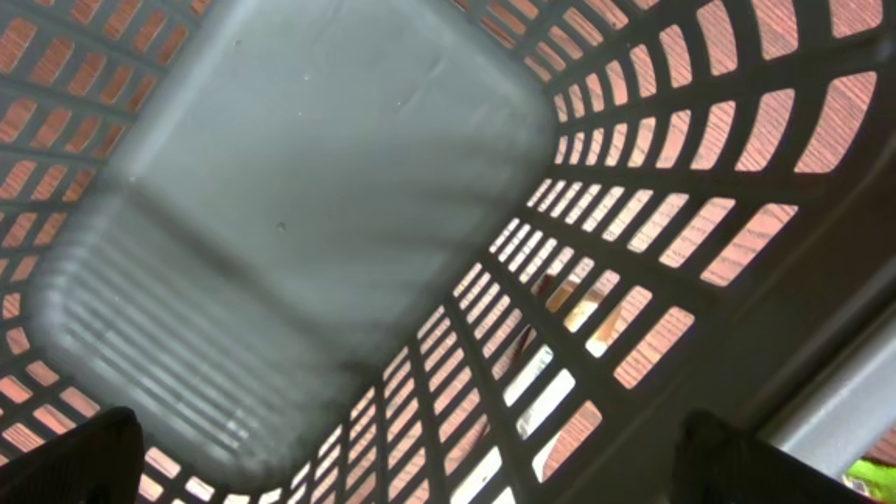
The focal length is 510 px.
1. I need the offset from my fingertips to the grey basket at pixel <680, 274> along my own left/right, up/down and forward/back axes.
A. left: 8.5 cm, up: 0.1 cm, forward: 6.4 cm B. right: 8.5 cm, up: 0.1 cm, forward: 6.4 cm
B
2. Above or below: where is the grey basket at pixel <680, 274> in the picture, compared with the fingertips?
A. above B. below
A
